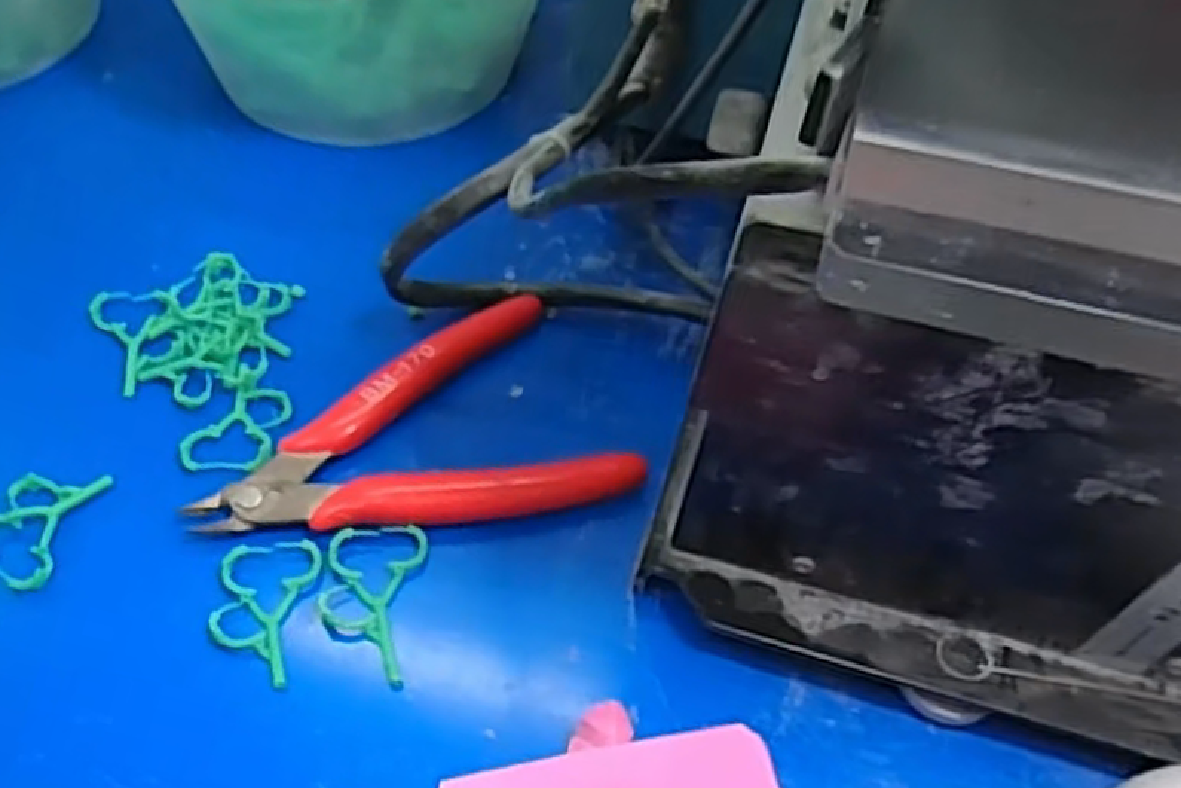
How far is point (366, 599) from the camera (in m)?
0.28
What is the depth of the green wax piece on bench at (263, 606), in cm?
27.5
